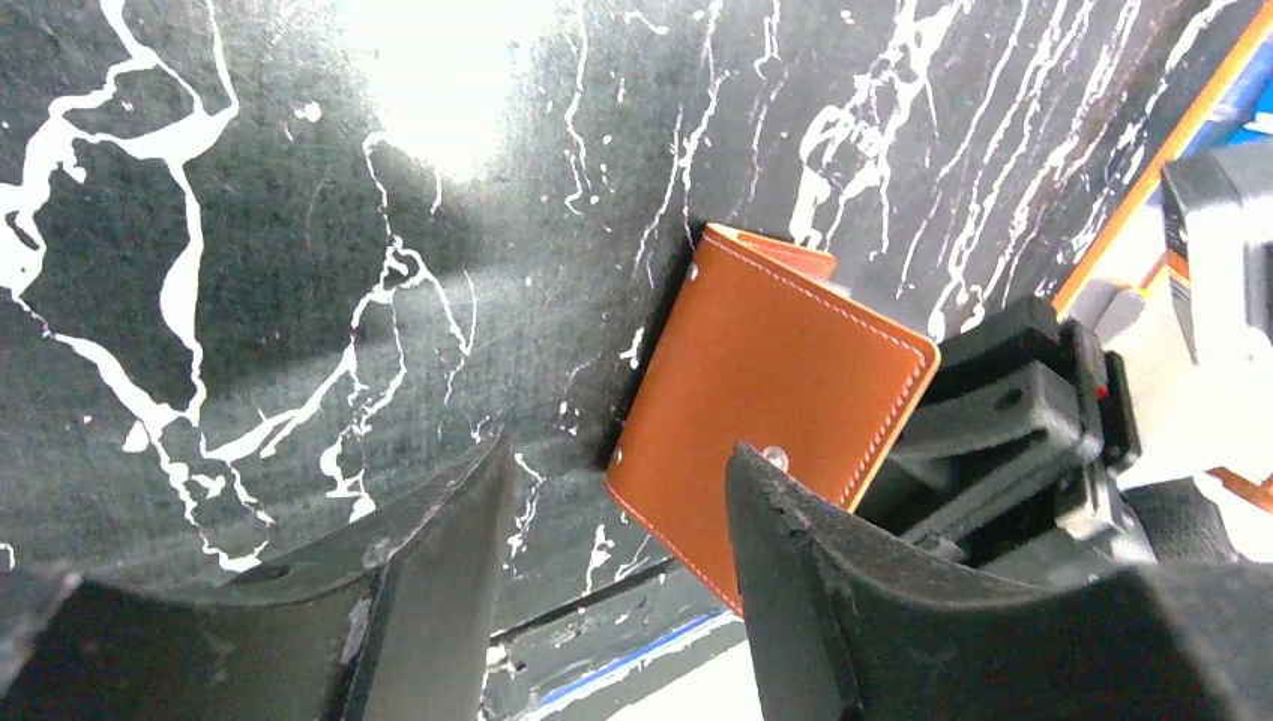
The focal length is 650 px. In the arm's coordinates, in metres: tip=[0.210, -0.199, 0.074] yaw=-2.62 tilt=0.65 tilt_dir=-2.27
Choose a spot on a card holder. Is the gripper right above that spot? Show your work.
Card holder: pixel (784, 371)
Where the gripper would land: (499, 325)
Offset right in the image ≈ 0.067 m
Offset up in the image ≈ -0.014 m
Image right, in the arm's axes = (cos(yaw), sin(yaw)) = (cos(-2.62), sin(-2.62)) = (-0.867, -0.498)
Image up, in the arm's axes = (-sin(yaw), cos(yaw)) = (0.498, -0.867)
Move = offset right · image right + offset up · image up = 0.067 · (-0.867, -0.498) + (-0.014) · (0.498, -0.867) = (-0.065, -0.021) m
Goal = tip + move = (0.210, -0.199) + (-0.065, -0.021) = (0.145, -0.220) m
Distance to move = √((-0.065)² + (-0.021)²) = 0.068 m
Lined up (within 0.02 m)? 0.068 ≥ 0.02, so no
